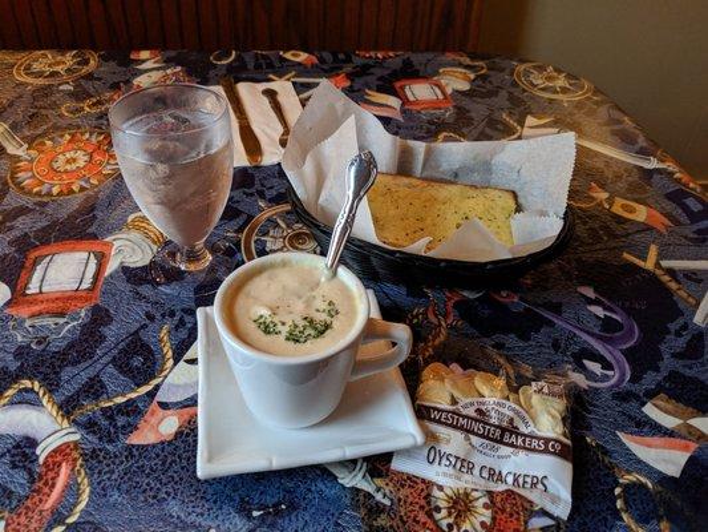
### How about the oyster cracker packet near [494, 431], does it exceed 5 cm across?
Yes.

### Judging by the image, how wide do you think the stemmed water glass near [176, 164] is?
Approx. 8.2 cm.

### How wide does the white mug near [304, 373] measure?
Approx. 11.1 cm.

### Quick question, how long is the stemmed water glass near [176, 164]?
Approx. 13.8 cm.

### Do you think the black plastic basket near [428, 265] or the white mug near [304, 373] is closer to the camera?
The white mug.

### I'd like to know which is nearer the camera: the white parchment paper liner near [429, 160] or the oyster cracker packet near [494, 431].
The oyster cracker packet.

